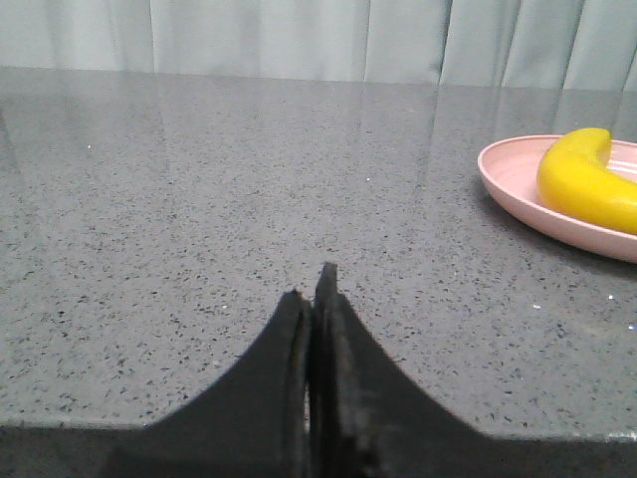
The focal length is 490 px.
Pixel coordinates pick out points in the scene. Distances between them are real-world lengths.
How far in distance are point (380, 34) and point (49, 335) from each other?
0.635 meters

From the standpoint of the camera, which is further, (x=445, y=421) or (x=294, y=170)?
(x=294, y=170)

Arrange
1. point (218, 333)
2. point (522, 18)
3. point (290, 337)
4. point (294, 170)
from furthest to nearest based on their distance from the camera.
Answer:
point (522, 18) → point (294, 170) → point (218, 333) → point (290, 337)

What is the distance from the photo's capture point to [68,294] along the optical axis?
9.74 inches

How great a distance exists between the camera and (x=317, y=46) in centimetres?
73.6

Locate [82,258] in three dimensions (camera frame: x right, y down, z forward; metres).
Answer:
(-0.134, 0.023, 0.277)

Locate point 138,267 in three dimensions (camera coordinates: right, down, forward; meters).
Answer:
(-0.100, 0.028, 0.271)

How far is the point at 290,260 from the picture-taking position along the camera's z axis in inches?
11.14

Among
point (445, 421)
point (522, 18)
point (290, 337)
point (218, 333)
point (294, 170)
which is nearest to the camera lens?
point (445, 421)

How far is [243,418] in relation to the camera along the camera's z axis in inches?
2.58

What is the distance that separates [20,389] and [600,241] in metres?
0.290

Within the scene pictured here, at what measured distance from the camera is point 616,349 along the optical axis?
0.739 feet

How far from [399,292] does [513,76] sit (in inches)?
24.26

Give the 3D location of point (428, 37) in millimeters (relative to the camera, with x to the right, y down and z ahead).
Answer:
(162, -266, 727)

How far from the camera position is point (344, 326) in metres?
0.098

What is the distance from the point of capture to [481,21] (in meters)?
0.714

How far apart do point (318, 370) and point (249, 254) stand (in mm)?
188

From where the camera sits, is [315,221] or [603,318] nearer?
[603,318]

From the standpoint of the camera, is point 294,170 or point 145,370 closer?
point 145,370

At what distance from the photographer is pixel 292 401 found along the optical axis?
7.9 centimetres

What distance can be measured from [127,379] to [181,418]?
0.149 m

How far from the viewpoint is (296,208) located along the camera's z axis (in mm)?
346

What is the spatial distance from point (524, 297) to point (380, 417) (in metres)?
0.217
